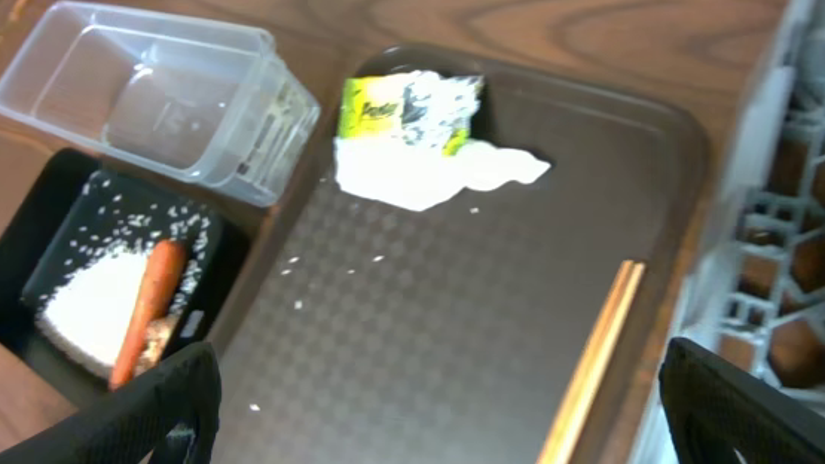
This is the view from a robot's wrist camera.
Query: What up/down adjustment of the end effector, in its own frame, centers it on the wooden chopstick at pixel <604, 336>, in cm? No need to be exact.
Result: 13 centimetres down
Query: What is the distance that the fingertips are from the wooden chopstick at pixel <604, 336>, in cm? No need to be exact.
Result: 24 centimetres
